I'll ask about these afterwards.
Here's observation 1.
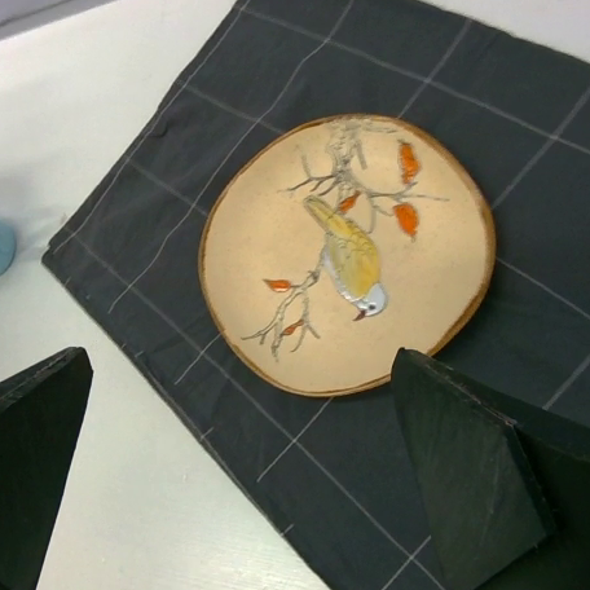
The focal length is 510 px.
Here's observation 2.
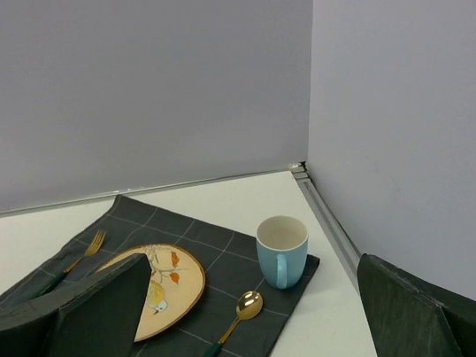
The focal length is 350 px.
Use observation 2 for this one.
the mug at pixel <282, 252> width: 74 millimeters
